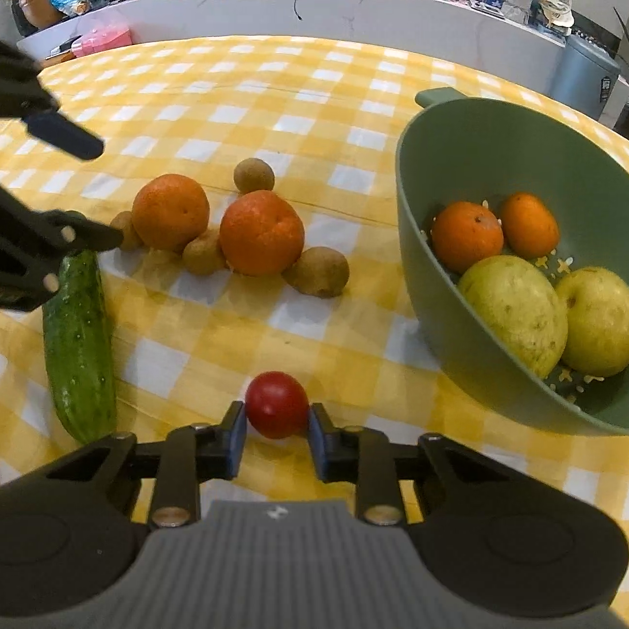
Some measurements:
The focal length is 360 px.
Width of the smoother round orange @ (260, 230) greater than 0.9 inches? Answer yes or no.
yes
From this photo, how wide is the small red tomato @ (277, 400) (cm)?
2.6 centimeters
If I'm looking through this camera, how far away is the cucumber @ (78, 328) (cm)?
16.1 centimeters
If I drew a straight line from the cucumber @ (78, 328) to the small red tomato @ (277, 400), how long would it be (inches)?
4.1 inches
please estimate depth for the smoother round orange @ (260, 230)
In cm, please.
17.5 centimeters
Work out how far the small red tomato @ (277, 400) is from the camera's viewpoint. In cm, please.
14.1 centimeters
